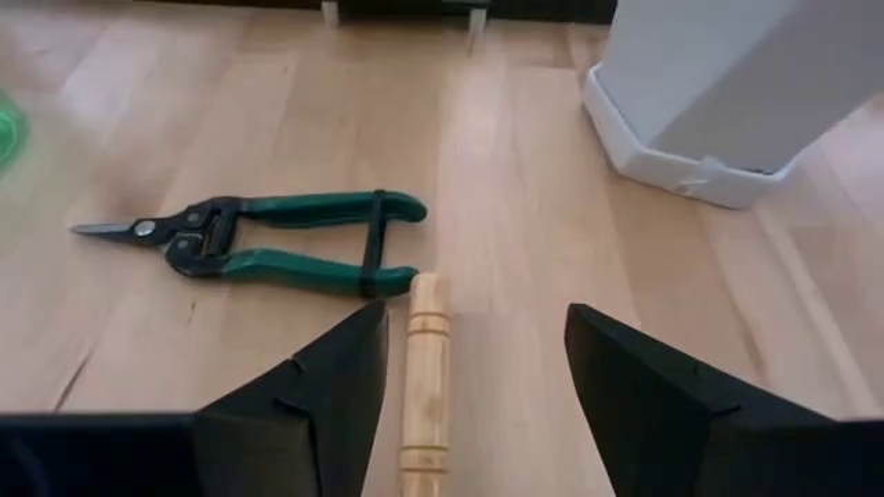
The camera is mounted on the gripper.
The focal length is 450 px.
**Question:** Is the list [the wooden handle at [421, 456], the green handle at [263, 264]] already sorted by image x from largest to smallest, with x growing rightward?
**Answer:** yes

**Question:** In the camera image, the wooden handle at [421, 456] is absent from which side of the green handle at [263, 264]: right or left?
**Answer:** left

